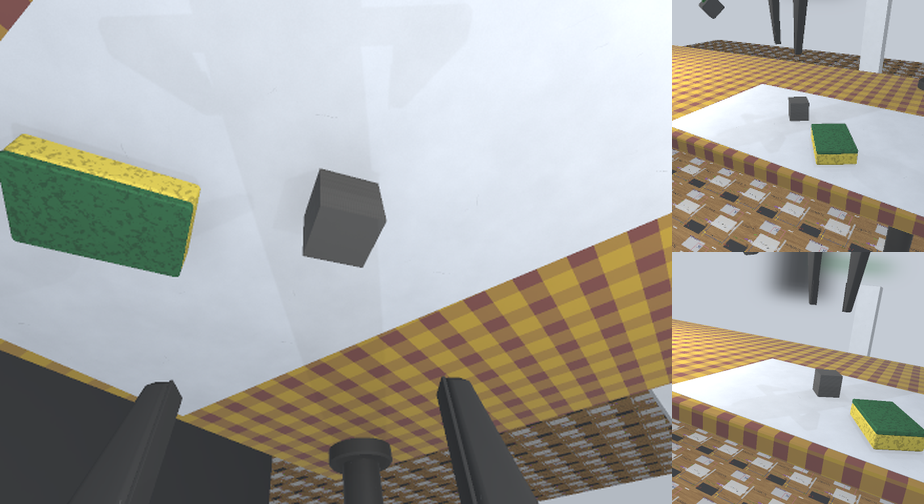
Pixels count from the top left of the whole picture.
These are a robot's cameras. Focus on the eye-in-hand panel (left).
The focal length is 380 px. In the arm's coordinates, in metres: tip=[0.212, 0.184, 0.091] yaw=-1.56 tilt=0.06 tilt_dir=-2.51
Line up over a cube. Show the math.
Cube: pixel (343, 219)
Going straight down, the gripper lands at: (311, 156)
Gap right in the image: about 0.018 m
Gap up in the image: about -0.019 m
Image right, in the arm's axes = (cos(yaw), sin(yaw)) = (cos(-1.56), sin(-1.56)) = (0.011, -1.000)
Image up, in the arm's axes = (-sin(yaw), cos(yaw)) = (1.000, 0.011)
Move = gap right * image right + gap up * image up = 0.018 * (0.011, -1.000) + (-0.019) * (1.000, 0.011) = (-0.019, -0.018) m
Goal = tip + move = (0.212, 0.184) + (-0.019, -0.018) = (0.193, 0.166) m
Distance to move = sqrt((-0.019)^2 + (-0.018)^2) = 0.026 m
Lined up to begin with (within 0.02 m)? 0.026 >= 0.02, so no
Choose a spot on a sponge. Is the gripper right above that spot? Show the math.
Sponge: pixel (96, 206)
Going straight down, the gripper lands at: (311, 156)
Gap right in the image: about -0.122 m
Gap up in the image: about -0.014 m
Image right, in the arm's axes = (cos(yaw), sin(yaw)) = (cos(-1.56), sin(-1.56)) = (0.011, -1.000)
Image up, in the arm's axes = (-sin(yaw), cos(yaw)) = (1.000, 0.011)
Move = gap right * image right + gap up * image up = -0.122 * (0.011, -1.000) + (-0.014) * (1.000, 0.011) = (-0.015, 0.122) m
Goal = tip + move = (0.212, 0.184) + (-0.015, 0.122) = (0.197, 0.306) m
Distance to move = sqrt((-0.015)^2 + 0.122^2) = 0.123 m
Lined up (within 0.02 m)? 0.123 >= 0.02, so no
